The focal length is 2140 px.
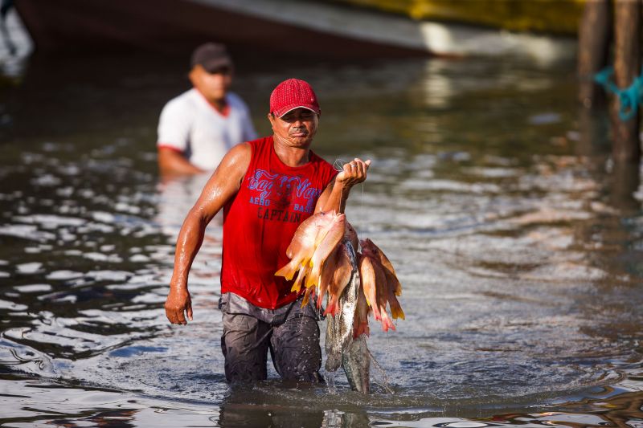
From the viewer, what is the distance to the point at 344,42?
155 feet

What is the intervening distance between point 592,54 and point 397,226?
51.5 feet

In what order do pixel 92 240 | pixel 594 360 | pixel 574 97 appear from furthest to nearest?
pixel 574 97
pixel 92 240
pixel 594 360

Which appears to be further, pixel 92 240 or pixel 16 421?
pixel 92 240

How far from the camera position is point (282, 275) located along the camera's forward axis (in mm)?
11016

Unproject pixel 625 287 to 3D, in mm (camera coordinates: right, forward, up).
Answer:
(2341, 16453, -569)

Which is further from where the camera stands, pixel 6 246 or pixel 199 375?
pixel 6 246

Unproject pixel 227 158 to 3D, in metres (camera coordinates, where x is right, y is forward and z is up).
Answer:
(-0.50, 11.33, 0.29)

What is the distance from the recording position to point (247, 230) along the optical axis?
11266mm

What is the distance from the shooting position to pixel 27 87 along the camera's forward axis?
38594mm

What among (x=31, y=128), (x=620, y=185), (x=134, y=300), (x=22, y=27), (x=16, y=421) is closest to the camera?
(x=16, y=421)

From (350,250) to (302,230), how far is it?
13.3 inches

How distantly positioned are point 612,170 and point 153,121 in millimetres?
8986

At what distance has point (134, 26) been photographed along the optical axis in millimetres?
45969

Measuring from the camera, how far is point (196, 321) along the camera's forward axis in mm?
15062

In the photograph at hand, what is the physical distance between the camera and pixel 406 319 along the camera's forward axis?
49.5 ft

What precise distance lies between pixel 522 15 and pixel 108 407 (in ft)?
126

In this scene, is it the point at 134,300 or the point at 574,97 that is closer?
the point at 134,300

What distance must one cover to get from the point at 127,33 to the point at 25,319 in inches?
1251

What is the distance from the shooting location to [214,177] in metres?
11.3

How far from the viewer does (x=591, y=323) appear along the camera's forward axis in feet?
48.8

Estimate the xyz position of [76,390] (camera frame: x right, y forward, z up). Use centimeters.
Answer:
(-139, 1214, -100)

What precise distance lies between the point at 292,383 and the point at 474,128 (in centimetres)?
2010
